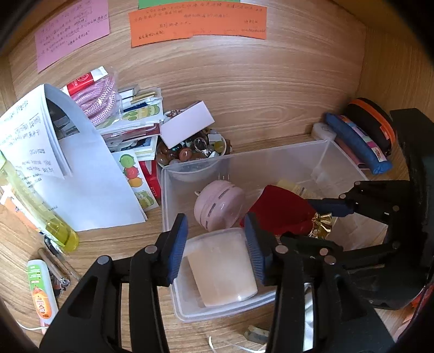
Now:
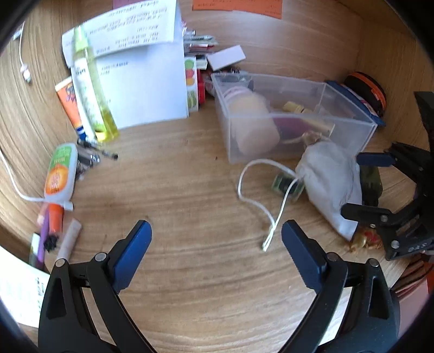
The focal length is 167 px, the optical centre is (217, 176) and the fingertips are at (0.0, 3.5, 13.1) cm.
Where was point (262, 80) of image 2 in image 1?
[238, 156]
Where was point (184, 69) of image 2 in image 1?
[123, 171]
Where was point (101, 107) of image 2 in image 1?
[48, 223]
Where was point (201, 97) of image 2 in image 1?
[159, 192]
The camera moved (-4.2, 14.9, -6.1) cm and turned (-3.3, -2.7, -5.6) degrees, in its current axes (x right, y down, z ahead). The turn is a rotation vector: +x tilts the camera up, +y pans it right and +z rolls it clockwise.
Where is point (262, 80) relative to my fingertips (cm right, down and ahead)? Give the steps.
Same point in image 1: (238, 156)
Lens distortion: too large to triangulate
Depth by eye ≈ 26.4 cm
Right of the camera ≈ 8.3 cm
Down from the camera ≈ -17.7 cm
Offset = (right, down, depth) - fingertips = (8.3, -17.7, 26.4) - (0.0, 3.5, 13.1) = (8.3, -21.2, 13.3) cm
Is that point where the fingertips would close? no
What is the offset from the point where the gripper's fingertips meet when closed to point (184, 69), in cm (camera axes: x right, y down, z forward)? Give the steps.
Same point in image 1: (123, 171)
Lens distortion: too large to triangulate
Depth by eye ≈ 22.5 cm
Right of the camera ≈ -5.2 cm
Down from the camera ≈ -17.0 cm
Offset = (right, down, depth) - fingertips = (-5.2, -17.0, 22.5) - (0.0, 3.5, 13.1) = (-5.2, -20.5, 9.4) cm
Is that point where the fingertips would close? no
